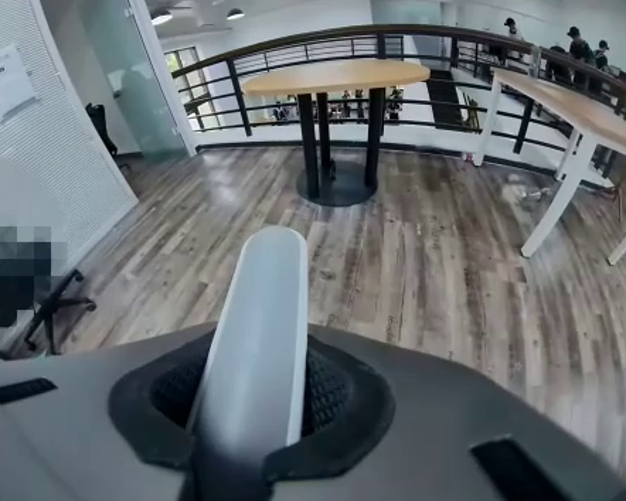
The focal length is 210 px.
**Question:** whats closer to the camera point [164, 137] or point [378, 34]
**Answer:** Point [378, 34].

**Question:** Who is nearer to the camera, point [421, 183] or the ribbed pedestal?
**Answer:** Ribbed pedestal not visible.

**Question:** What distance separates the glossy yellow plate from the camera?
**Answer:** Not found.

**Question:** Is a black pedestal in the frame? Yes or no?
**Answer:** Yes.

